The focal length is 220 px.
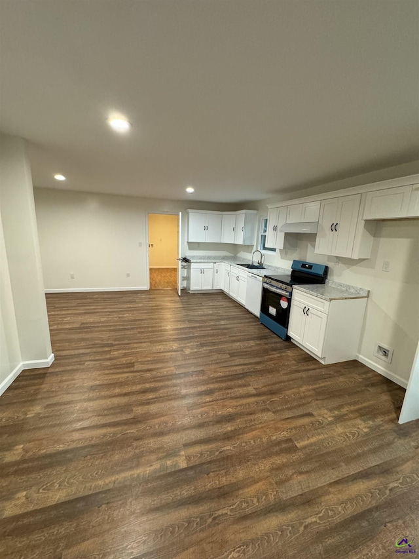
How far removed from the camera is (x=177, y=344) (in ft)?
10.5

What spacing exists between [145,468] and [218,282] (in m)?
4.75

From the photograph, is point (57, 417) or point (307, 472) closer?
point (307, 472)

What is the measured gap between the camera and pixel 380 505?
4.46 ft

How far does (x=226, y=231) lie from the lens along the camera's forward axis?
5934 mm

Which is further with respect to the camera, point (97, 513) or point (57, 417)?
point (57, 417)

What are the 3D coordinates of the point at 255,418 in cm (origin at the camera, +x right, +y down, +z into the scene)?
(42, 126, 196)

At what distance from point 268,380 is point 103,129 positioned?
9.91 feet

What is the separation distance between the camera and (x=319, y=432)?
72.9 inches

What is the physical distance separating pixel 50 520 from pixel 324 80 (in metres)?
2.91

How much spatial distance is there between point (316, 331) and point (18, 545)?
10.1ft

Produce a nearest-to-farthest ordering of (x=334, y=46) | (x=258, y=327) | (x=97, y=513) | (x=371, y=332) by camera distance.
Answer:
(x=334, y=46) < (x=97, y=513) < (x=371, y=332) < (x=258, y=327)

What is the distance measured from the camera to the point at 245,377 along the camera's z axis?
252cm

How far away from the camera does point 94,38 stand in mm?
1012

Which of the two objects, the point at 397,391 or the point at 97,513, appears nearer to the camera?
the point at 97,513

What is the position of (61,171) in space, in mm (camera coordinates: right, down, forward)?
(-2287, -1674, 3348)

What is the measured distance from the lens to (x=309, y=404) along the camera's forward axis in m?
2.16

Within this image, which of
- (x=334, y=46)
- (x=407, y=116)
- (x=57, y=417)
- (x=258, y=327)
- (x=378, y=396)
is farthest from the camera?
(x=258, y=327)

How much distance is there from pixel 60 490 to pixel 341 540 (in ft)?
5.52

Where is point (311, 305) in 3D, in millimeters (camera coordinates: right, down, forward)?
(1393, 349, 2957)

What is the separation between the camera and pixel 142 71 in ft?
3.95

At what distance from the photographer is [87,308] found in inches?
177

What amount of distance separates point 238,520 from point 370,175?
12.1 ft
